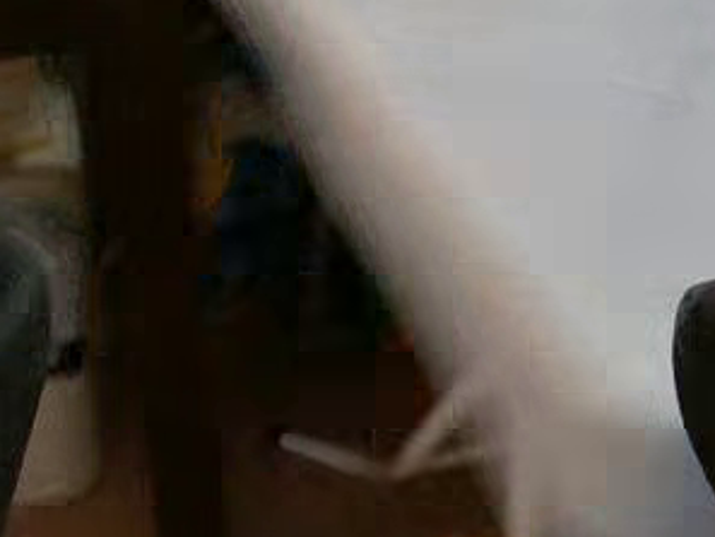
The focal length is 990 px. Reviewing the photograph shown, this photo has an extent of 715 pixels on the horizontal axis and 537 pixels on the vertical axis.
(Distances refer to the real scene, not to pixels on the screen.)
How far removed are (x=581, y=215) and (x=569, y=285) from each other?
3.0 centimetres

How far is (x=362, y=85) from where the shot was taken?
0.292 meters

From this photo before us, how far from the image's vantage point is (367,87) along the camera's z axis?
0.952 ft

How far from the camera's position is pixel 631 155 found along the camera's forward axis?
254 millimetres

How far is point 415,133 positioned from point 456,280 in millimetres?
49

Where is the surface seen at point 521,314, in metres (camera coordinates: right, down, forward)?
(0.034, 0.009, 0.206)

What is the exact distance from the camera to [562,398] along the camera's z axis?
190 mm

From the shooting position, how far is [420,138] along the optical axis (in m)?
0.260

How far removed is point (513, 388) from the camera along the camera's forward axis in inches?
8.15

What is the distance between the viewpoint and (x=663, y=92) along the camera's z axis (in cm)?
28.6

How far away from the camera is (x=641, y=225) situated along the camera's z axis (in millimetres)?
224

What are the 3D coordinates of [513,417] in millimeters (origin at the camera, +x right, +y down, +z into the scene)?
(32, 31, 207)

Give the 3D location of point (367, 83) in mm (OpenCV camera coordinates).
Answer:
(3, -55, 291)

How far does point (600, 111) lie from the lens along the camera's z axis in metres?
0.274
